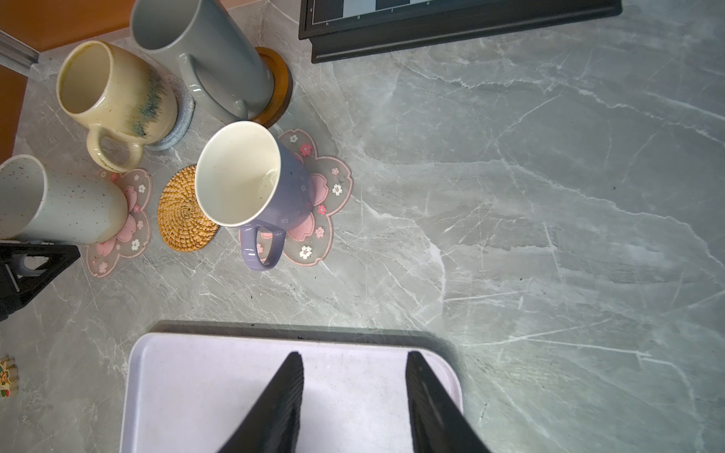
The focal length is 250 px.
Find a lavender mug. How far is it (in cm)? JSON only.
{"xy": [253, 184], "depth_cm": 28.6}
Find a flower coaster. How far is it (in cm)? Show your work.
Position in the image: (308, 242)
Opposite edges: (315, 144), (320, 260)
Apparent span = √((320 - 315)² + (260 - 144)²) = 116 px
Actual span ≈ 12.7 cm
Distance from the camera = focal length × actual span / apparent span = 250 × 12.7 / 116 = 27.4 cm
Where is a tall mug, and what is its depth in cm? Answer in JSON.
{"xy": [187, 33], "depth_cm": 21.1}
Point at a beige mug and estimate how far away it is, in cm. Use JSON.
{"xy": [111, 91], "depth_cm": 27.2}
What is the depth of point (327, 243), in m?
0.281
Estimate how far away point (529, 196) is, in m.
0.238
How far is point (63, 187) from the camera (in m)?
0.291
